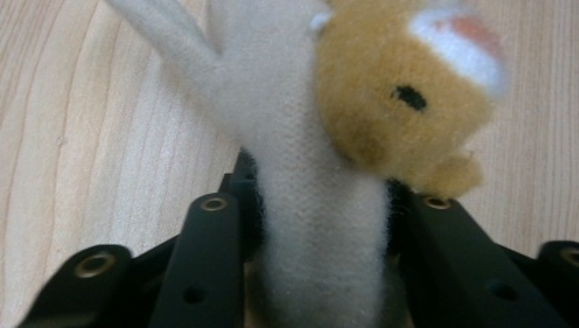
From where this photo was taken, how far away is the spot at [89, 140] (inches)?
~4.5 inches
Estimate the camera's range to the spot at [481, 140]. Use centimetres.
~11.4 centimetres
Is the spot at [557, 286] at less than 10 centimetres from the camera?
yes
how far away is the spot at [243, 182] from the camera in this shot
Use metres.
~0.080 metres
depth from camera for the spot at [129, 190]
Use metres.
~0.110 metres
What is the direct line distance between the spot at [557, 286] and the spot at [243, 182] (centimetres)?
~7.4 centimetres
